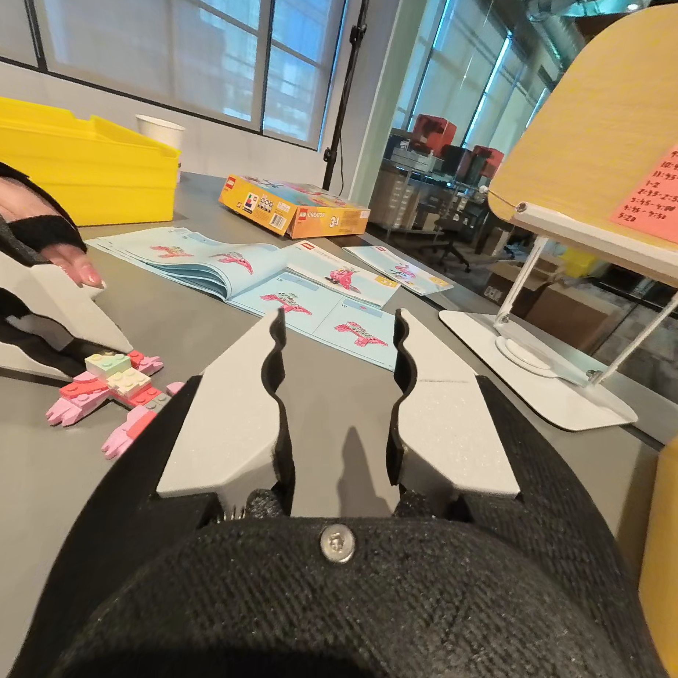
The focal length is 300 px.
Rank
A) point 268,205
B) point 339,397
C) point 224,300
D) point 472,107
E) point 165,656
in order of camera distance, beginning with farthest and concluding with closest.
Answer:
point 472,107 > point 268,205 > point 224,300 > point 339,397 > point 165,656

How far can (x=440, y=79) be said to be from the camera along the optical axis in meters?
3.933

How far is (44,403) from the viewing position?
179 mm

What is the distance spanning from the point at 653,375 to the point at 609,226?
3158mm

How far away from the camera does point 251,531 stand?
5.2 cm

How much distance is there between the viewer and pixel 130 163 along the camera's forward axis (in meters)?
0.380

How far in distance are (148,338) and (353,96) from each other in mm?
3876

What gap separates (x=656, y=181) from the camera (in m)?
0.286

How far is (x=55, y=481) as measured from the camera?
5.84 inches

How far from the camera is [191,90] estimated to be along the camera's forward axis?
243.6 centimetres

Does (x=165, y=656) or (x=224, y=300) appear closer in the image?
(x=165, y=656)

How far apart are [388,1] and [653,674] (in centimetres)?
407.3

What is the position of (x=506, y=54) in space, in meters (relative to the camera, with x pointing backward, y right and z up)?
(-4.383, 2.492, 4.243)

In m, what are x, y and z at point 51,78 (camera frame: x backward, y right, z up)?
(-1.922, -1.862, 1.684)

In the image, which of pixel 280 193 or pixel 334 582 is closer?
pixel 334 582

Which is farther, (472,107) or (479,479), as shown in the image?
(472,107)

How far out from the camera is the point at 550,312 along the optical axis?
243.6 centimetres

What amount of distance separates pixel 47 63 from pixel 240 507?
3178mm

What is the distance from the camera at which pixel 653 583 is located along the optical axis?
16.6cm

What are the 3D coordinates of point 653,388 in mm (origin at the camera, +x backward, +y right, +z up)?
(-2208, 2357, -372)

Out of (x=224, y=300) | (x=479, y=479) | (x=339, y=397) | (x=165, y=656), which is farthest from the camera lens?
(x=224, y=300)

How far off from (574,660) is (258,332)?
107 millimetres

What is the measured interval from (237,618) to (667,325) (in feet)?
20.269
